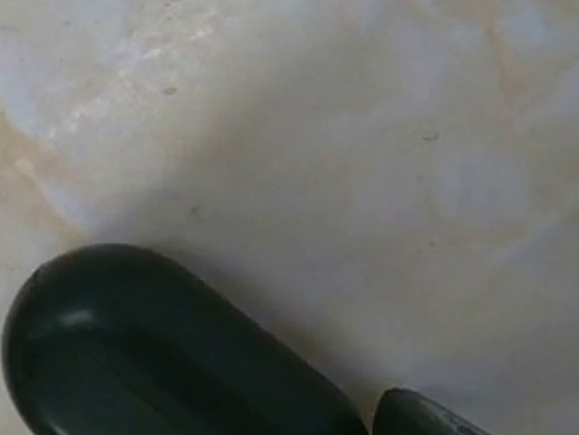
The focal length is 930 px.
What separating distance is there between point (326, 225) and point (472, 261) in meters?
0.023

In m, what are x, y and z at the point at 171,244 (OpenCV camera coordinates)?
(-0.020, 0.005, 0.158)

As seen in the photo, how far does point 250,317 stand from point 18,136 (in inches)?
2.00

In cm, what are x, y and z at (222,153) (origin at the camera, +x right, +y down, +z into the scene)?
(-1.1, -1.0, 15.2)

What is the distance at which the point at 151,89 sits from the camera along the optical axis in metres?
0.151

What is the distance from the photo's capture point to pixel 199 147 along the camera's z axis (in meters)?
0.152

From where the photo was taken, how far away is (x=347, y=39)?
14.3 centimetres

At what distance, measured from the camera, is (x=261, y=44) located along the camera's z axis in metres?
0.146

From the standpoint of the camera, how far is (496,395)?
154 millimetres

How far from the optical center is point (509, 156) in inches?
5.66

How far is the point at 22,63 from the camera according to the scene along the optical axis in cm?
15.4

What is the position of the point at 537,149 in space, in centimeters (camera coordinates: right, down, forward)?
(3.5, -1.0, 14.3)

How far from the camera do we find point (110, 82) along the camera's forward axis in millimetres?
152

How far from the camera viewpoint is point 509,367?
0.153 metres

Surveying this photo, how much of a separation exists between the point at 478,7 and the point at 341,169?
0.030m

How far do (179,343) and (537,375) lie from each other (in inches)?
2.21

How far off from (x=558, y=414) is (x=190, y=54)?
0.266 feet
